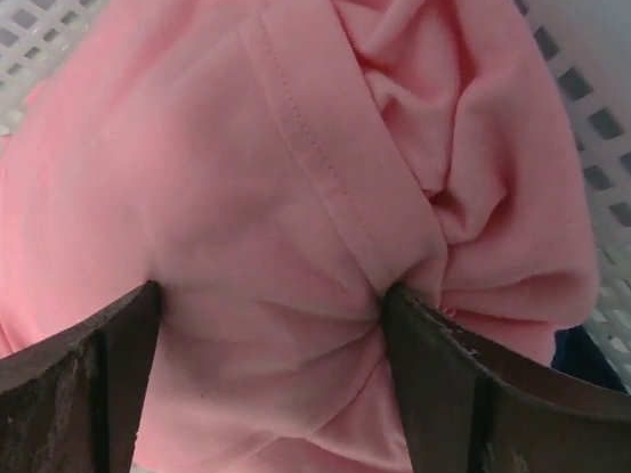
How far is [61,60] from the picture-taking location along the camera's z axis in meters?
0.210

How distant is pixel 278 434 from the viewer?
140 millimetres

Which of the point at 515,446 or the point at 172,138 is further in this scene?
the point at 172,138

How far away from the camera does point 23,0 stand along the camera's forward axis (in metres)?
0.177

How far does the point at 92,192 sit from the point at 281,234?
5.8 centimetres

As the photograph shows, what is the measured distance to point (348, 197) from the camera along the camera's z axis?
12.3 centimetres

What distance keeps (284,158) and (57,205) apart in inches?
3.01

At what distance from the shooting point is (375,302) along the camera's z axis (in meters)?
0.133

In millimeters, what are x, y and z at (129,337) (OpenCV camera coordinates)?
(-45, 24, 116)

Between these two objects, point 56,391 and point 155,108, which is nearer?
point 56,391

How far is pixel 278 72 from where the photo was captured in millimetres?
121

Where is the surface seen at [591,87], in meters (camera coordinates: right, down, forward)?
(0.060, -0.033, 0.110)

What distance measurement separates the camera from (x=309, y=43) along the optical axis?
0.120 meters

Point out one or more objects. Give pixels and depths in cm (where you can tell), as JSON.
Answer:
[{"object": "light pink t-shirt", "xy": [278, 166], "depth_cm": 12.5}, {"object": "navy blue t-shirt", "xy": [589, 351]}]

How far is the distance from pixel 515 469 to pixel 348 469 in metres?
0.084

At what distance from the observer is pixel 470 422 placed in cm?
8.7

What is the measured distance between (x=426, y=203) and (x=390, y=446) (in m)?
0.068

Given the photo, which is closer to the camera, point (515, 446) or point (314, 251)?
point (515, 446)
